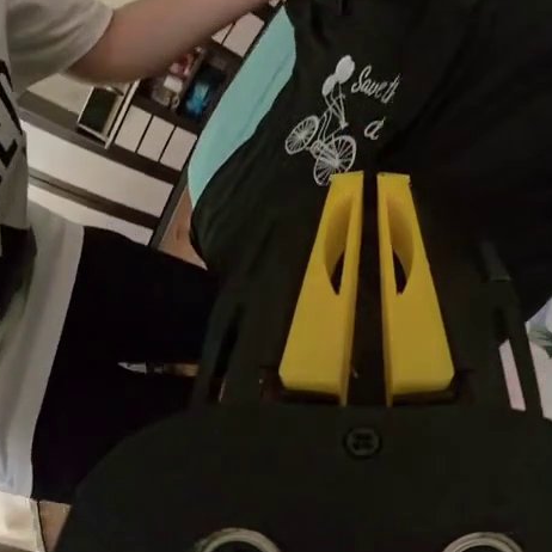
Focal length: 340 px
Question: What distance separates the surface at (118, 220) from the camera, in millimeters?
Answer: Roughly 3669 millimeters

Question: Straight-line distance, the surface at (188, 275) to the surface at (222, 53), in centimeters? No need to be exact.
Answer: Roughly 336 centimeters

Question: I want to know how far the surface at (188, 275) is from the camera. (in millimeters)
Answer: Roughly 601 millimeters

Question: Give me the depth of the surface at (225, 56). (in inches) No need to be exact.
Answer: Roughly 120 inches

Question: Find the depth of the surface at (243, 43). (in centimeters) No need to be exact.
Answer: Roughly 300 centimeters

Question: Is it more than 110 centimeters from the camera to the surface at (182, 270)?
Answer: No

